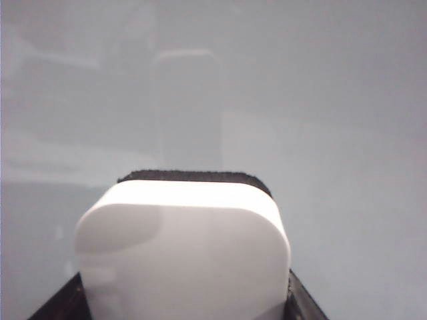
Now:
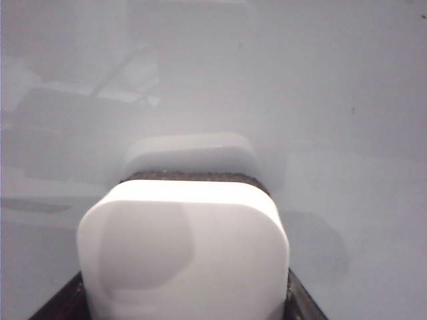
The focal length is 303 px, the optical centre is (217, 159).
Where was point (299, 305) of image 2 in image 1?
on the gripper
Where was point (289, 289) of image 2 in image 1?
on the gripper
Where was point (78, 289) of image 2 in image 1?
on the gripper
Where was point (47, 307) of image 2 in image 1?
on the gripper
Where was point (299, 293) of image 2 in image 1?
on the gripper
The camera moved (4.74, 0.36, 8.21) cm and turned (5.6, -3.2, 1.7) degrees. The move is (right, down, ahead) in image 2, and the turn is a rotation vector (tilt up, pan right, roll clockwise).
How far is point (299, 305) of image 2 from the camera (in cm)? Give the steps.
Match in image 1: it moves with the camera, so can't triangulate
Depth ≈ 8.2 cm
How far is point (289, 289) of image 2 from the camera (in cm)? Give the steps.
Match in image 1: it moves with the camera, so can't triangulate
Depth ≈ 8.8 cm
